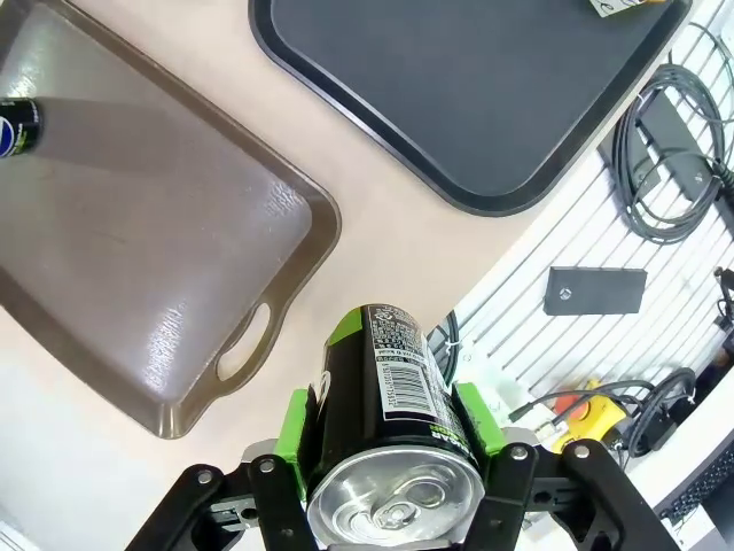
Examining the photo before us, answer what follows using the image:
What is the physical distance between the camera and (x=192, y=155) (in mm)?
277

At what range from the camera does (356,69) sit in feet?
0.86

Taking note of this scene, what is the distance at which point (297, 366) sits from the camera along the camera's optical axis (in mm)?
353

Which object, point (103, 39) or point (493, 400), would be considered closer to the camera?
point (103, 39)

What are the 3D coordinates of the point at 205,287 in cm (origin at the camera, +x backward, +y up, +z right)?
(-31.9, 0.7, -13.8)

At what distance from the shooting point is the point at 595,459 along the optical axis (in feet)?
0.29

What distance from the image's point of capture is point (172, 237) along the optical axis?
30.1 centimetres

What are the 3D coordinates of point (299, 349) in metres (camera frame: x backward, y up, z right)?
(-0.346, -0.045, -0.064)

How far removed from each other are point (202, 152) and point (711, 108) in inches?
24.88

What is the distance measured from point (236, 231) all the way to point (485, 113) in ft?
0.68

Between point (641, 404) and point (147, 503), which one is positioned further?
point (641, 404)

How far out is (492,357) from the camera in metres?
0.52

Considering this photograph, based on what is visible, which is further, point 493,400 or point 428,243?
point 493,400

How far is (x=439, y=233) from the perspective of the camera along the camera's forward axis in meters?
0.31

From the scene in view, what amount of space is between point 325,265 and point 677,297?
534mm

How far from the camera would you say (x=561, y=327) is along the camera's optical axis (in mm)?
512

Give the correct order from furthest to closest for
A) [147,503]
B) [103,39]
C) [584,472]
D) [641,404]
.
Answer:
1. [641,404]
2. [147,503]
3. [103,39]
4. [584,472]

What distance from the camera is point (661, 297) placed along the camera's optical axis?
20.06 inches

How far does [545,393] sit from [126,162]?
1.893ft

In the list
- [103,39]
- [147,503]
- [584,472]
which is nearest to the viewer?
[584,472]

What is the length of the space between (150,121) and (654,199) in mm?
558

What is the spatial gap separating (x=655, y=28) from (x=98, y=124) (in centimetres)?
47.4

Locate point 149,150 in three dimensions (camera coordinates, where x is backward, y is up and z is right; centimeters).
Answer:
(-27.3, 11.2, -17.4)
